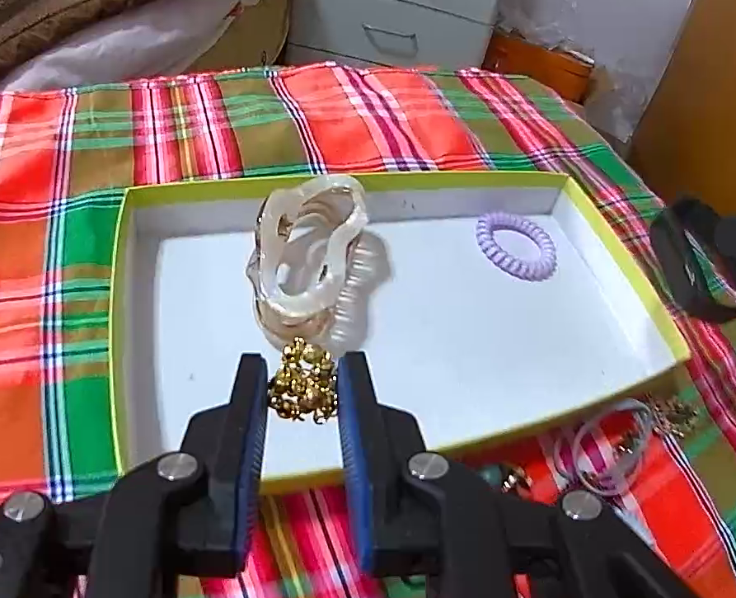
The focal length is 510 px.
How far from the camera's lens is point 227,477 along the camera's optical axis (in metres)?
0.075

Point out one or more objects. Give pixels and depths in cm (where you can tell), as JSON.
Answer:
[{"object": "white box", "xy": [615, 251], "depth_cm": 29.1}, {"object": "purple hair tie", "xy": [515, 246]}]

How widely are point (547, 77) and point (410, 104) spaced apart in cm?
91.9

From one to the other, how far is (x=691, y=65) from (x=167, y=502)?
4.874 ft

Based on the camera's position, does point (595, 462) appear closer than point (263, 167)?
Yes

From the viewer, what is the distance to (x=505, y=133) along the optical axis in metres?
0.399

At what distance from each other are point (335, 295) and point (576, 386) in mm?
141

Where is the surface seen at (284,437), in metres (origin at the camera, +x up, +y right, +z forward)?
(-0.058, -0.033, 0.204)

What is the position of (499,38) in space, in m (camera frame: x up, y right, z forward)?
(0.595, 0.326, 1.049)

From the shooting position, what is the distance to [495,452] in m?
0.223

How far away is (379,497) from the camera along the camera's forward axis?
0.076m

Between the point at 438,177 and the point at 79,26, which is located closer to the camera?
the point at 438,177

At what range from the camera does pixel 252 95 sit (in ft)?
1.125

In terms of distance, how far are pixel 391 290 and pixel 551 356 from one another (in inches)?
3.75

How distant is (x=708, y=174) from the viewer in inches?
38.18

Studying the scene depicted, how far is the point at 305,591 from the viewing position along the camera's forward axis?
17.0cm

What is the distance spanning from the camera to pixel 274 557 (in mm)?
175
